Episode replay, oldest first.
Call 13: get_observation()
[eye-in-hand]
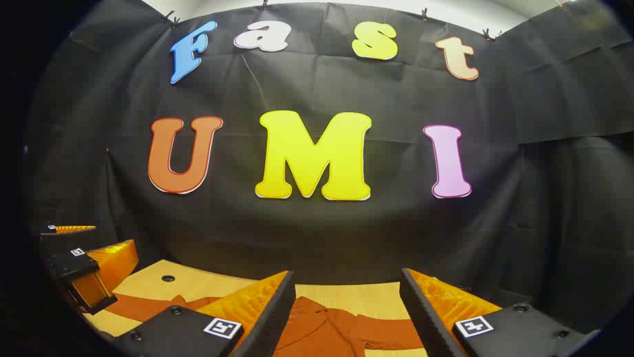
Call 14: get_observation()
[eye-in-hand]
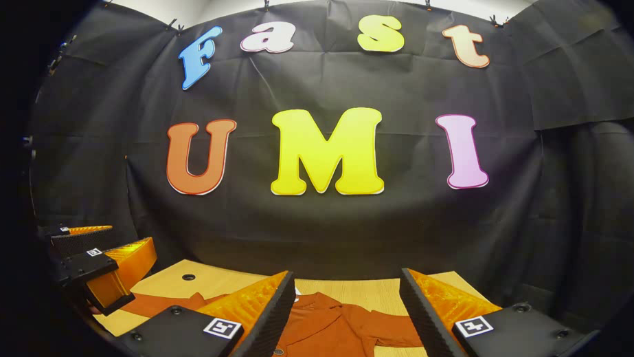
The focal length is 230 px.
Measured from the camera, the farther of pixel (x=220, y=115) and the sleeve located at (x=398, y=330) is pixel (x=220, y=115).
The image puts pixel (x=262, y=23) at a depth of 0.733 meters.
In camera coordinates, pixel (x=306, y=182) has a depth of 0.721 meters.
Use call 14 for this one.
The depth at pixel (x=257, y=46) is 0.732 meters.
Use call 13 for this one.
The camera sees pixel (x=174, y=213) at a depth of 0.658 meters.
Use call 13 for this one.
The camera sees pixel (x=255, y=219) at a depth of 0.707 meters.
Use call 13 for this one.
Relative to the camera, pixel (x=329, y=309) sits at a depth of 0.535 meters.
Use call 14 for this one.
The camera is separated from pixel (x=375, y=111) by 0.705 meters.
